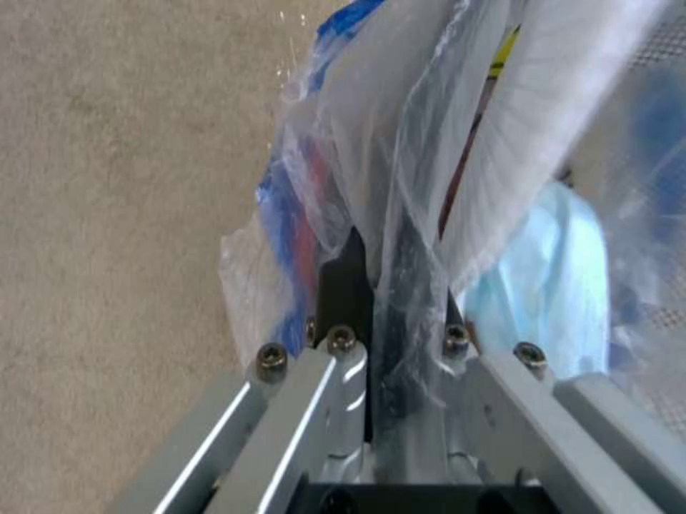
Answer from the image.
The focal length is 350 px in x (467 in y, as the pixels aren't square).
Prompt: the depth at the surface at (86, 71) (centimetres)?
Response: approx. 38.4 centimetres

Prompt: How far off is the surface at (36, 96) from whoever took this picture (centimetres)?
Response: approx. 37.0 centimetres

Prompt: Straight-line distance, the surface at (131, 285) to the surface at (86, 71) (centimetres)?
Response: approx. 18.5 centimetres

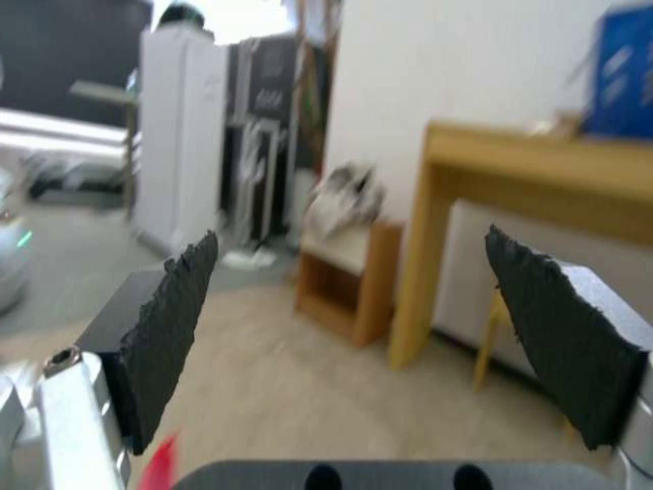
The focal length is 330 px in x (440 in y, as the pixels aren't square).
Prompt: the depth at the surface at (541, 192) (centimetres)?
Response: approx. 133.3 centimetres

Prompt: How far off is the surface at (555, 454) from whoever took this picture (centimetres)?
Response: approx. 113.0 centimetres

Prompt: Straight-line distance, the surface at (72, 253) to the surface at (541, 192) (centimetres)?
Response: approx. 247.2 centimetres

